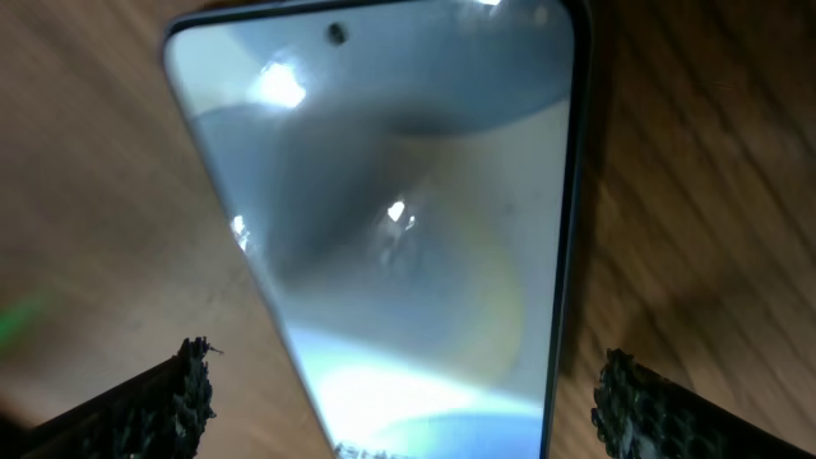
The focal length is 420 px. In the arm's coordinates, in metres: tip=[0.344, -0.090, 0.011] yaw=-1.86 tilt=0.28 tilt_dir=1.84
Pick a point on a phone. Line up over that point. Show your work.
Phone: at (384, 114)
Going straight down, the gripper lands at: (416, 339)
Gap right in the image ≈ -0.007 m
Gap up in the image ≈ 0.057 m
Image right, in the arm's axes = (cos(yaw), sin(yaw)) = (cos(-1.86), sin(-1.86)) = (-0.285, -0.958)
Image up, in the arm's axes = (-sin(yaw), cos(yaw)) = (0.958, -0.285)
Move = gap right × image right + gap up × image up = -0.007 × (-0.285, -0.958) + 0.057 × (0.958, -0.285) = (0.057, -0.010) m
Goal = tip + move = (0.344, -0.090) + (0.057, -0.010) = (0.401, -0.100) m
Distance to move = √(0.057² + (-0.010)²) = 0.058 m
Lined up before moving (within 0.02 m)? 0.058 ≥ 0.02, so no
